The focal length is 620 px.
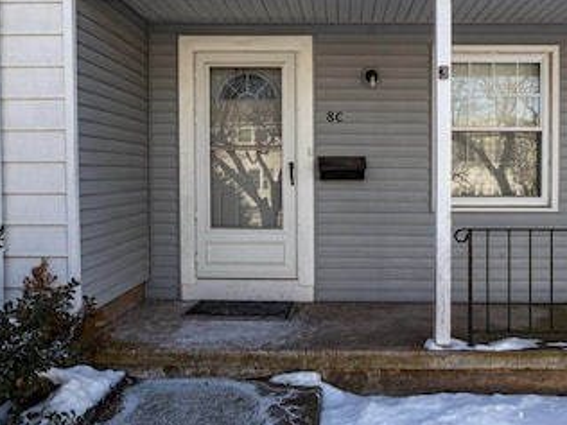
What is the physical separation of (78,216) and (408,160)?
251cm

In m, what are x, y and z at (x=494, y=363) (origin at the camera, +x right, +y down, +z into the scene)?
(1.23, 0.87, 3.57)

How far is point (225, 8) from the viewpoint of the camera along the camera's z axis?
4491 millimetres

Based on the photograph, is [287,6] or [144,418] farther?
[287,6]

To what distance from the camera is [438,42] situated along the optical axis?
3422mm

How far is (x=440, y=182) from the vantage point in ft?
11.6

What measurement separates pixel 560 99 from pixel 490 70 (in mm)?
616

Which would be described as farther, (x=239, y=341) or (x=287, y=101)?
(x=287, y=101)

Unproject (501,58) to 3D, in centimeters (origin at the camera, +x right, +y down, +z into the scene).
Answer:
(178, -126, 482)

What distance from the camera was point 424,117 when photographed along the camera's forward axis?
194 inches

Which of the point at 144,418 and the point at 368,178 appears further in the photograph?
the point at 368,178

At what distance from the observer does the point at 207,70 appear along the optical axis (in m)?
5.10

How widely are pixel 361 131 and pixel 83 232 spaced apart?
7.27 feet

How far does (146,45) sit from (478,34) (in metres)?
2.67

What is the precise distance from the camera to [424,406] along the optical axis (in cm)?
353

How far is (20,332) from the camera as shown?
3.55m

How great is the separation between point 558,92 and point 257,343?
3052 mm

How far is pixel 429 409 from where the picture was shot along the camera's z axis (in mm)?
3477

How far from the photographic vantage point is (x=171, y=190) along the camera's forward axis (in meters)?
5.24

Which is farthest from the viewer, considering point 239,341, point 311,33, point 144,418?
point 311,33

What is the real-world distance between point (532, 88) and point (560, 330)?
6.52 feet

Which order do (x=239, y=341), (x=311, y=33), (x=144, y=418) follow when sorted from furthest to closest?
(x=311, y=33), (x=239, y=341), (x=144, y=418)

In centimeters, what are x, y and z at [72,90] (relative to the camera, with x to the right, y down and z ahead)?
(-121, -72, 378)
